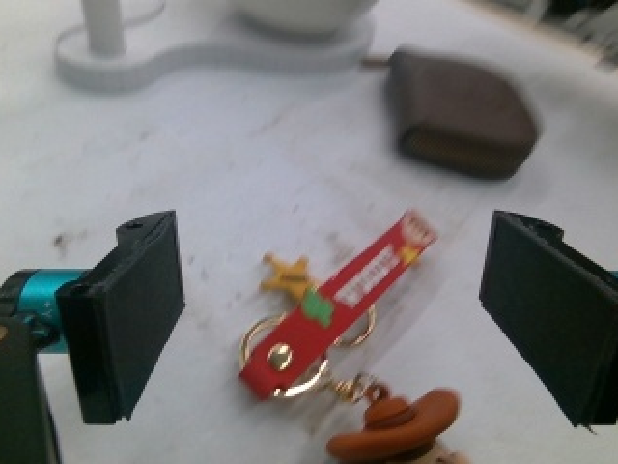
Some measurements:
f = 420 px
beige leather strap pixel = not in frame
the red strap depth (from camera) = 18.0 cm
the spot at <327, 82> observed depth = 36.0 cm
